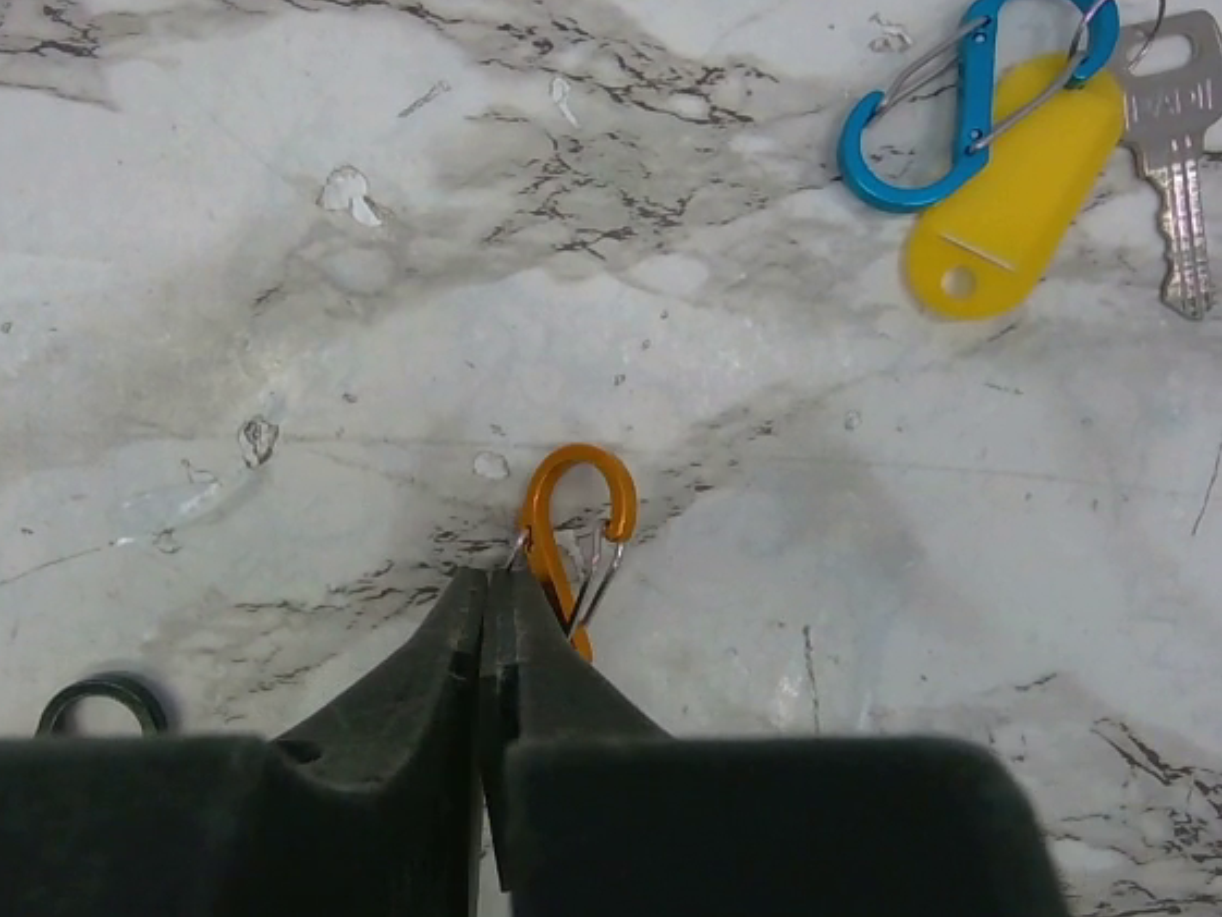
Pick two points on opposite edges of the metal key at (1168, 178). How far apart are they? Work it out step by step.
Actual span ≈ 5.0 cm
Edge pixels: (1168, 16), (1168, 306)
Span in pixels = 306 - 16 = 290 px
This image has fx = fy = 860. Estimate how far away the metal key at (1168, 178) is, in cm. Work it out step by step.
Depth = focal length * actual span / span in pixels = 860 * 5.0 / 290 = 14.8 cm
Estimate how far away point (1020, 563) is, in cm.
16.1
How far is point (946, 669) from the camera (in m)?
0.163
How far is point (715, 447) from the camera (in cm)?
15.6
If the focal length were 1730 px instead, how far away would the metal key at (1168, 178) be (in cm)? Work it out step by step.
Depth = focal length * actual span / span in pixels = 1730 * 5.0 / 290 = 29.8 cm
